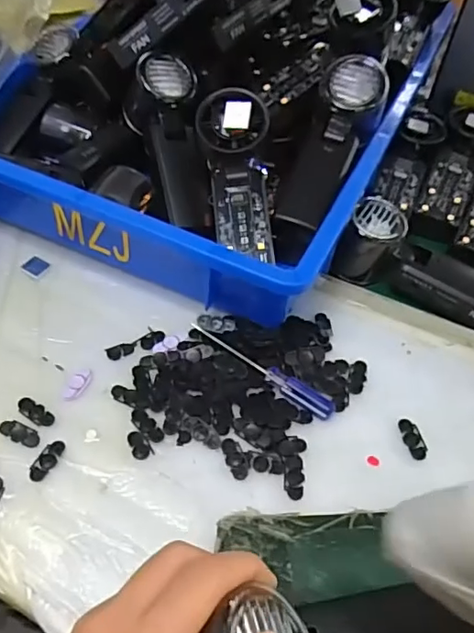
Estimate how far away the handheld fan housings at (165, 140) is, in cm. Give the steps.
Edge pixels: (155, 52), (175, 226)
Real span ≈ 15.7 cm
Span in pixels = √((175 − 155)² + (226 − 52)²) = 175 px
Focal length ≈ 540 px
Depth = focal length × real span ÷ span in pixels = 540 × 15.7 ÷ 175 = 48.4 cm
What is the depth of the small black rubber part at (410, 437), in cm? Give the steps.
Edge pixels: (402, 419), (423, 460)
Real span ≈ 3.1 cm
Span in pixels = √((423 − 402)² + (460 − 419)²) = 46 px
Depth = focal length × real span ÷ span in pixels = 540 × 3.1 ÷ 46 = 36.4 cm
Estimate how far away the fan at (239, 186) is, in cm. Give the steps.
Edge pixels: (231, 87), (238, 252)
Real span ≈ 13.2 cm
Span in pixels = √((238 − 231)² + (252 − 87)²) = 165 px
Depth = focal length × real span ÷ span in pixels = 540 × 13.2 ÷ 165 = 43.2 cm
